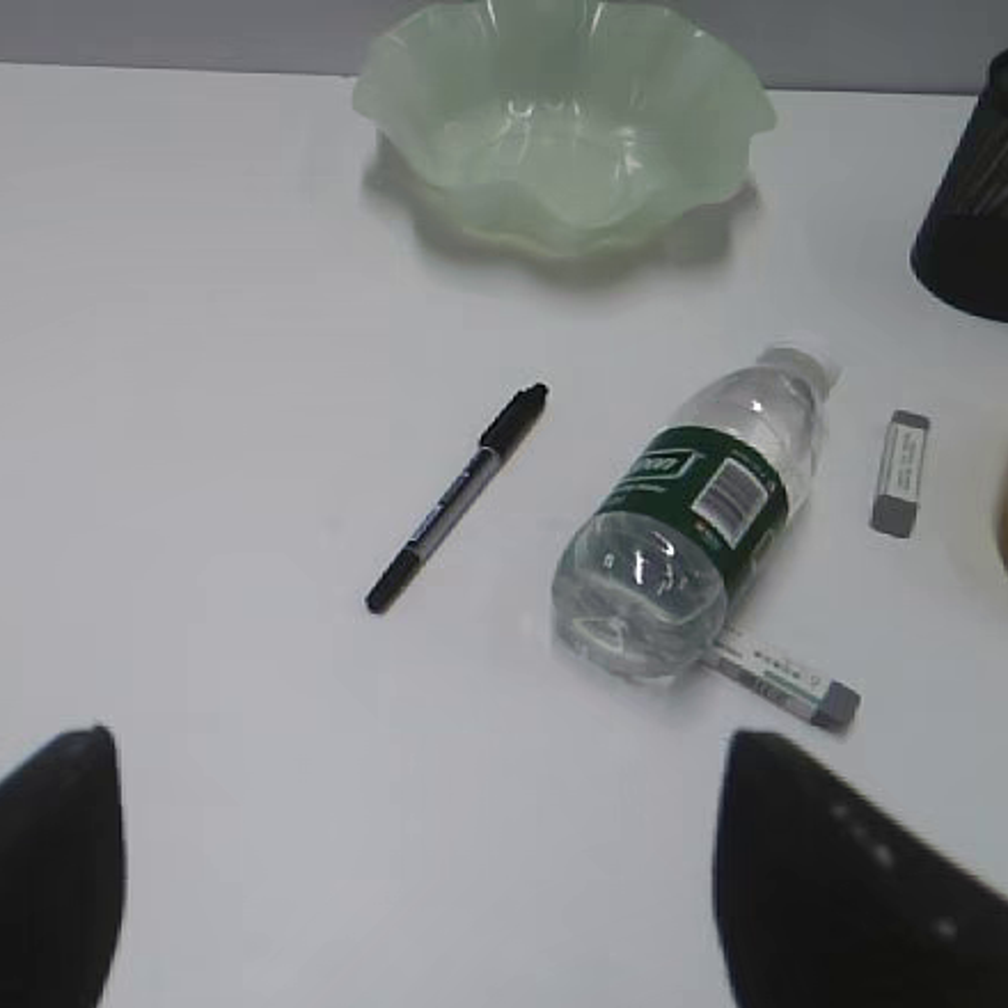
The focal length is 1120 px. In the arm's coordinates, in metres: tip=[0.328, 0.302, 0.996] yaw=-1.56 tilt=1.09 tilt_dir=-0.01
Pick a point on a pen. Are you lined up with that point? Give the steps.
Pen: pixel (457, 502)
Where the gripper would land if lowered straight down: below the picture
Gap right in the picture ≈ 0.034 m
Gap up in the picture ≈ 0.248 m
Picture right, in the arm's axes = (cos(yaw), sin(yaw)) = (cos(-1.56), sin(-1.56)) = (0.011, -1.000)
Picture up, in the arm's axes = (-sin(yaw), cos(yaw)) = (1.000, 0.011)
Move = gap right * picture right + gap up * picture up = 0.034 * (0.011, -1.000) + 0.248 * (1.000, 0.011) = (0.248, -0.031) m
New position = tip + move = (0.328, 0.302) + (0.248, -0.031) = (0.576, 0.271) m
Distance to move = sqrt(0.248^2 + (-0.031)^2) = 0.250 m
Lined up (within 0.02 m)? 0.250 >= 0.02, so no
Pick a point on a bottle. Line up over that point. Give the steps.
Bottle: pixel (686, 539)
Where the gripper would land if lowered straight down: below the picture
Gap right in the picture ≈ 0.104 m
Gap up in the picture ≈ 0.191 m
Picture right, in the arm's axes = (cos(yaw), sin(yaw)) = (cos(-1.56), sin(-1.56)) = (0.011, -1.000)
Picture up, in the arm's axes = (-sin(yaw), cos(yaw)) = (1.000, 0.011)
Move = gap right * picture right + gap up * picture up = 0.104 * (0.011, -1.000) + 0.191 * (1.000, 0.011) = (0.192, -0.102) m
New position = tip + move = (0.328, 0.302) + (0.192, -0.102) = (0.520, 0.200) m
Distance to move = sqrt(0.192^2 + (-0.102)^2) = 0.217 m
Lined up before moving (within 0.02 m)? 0.217 >= 0.02, so no
